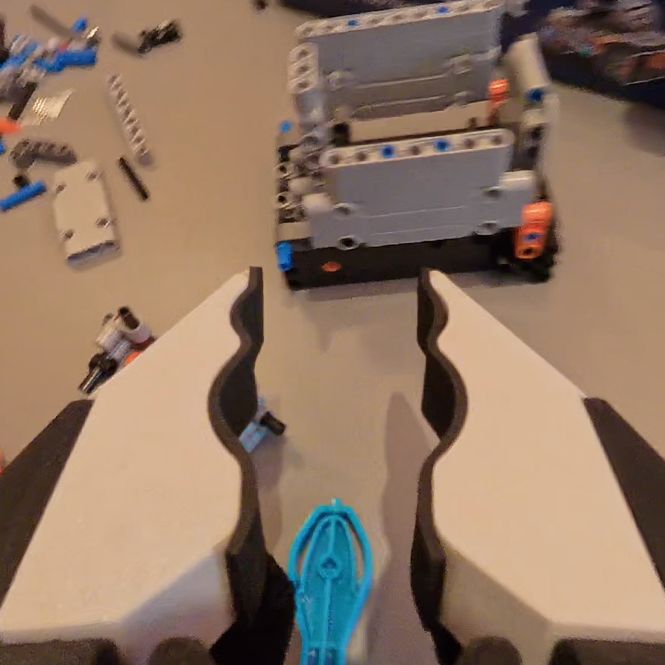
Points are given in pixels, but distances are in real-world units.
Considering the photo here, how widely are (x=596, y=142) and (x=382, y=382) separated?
0.15 metres

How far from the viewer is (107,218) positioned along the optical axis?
0.27 metres

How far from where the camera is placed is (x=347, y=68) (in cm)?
22.5

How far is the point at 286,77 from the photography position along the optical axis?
12.54 inches

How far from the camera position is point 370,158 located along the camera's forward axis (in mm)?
180

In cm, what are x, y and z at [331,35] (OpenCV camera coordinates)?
(0.0, -10.6, 21.3)

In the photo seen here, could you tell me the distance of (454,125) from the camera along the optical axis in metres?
0.22

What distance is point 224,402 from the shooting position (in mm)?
96

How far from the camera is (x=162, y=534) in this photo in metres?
0.07

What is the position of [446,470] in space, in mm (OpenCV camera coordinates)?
(15, 18, 80)

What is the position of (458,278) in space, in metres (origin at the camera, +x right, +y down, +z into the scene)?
(0.051, -0.022, 0.240)

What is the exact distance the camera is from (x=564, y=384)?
96mm

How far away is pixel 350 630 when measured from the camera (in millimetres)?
172
